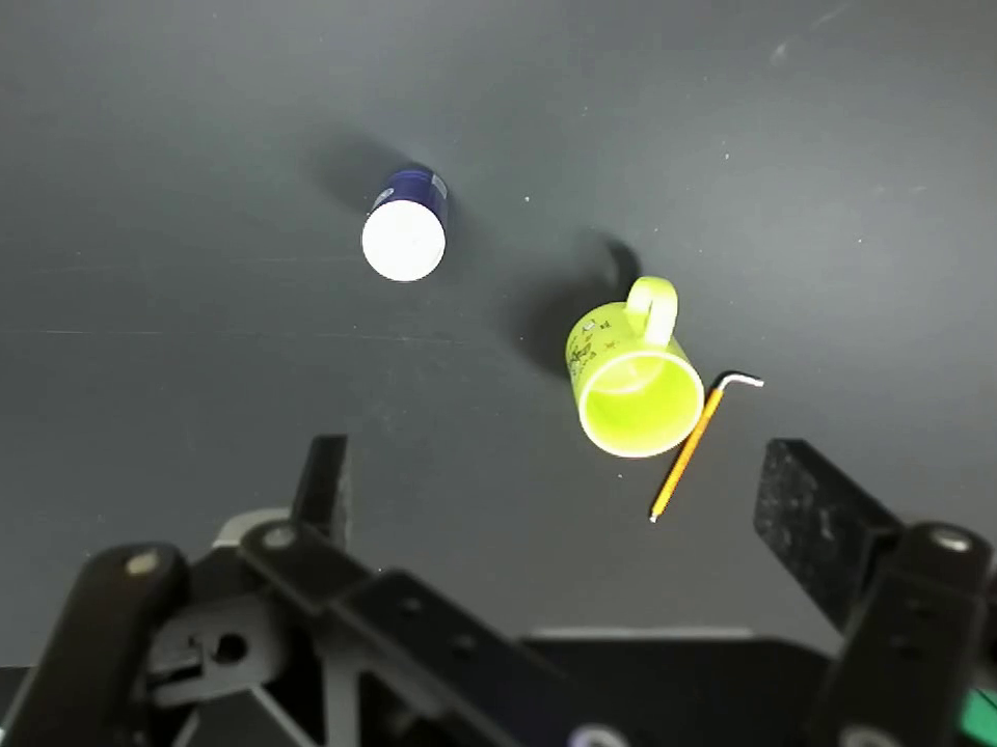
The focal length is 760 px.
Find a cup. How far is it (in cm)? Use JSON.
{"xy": [642, 409], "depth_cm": 58.9}
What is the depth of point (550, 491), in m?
0.69
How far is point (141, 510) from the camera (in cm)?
73.5
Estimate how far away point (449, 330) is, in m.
0.63
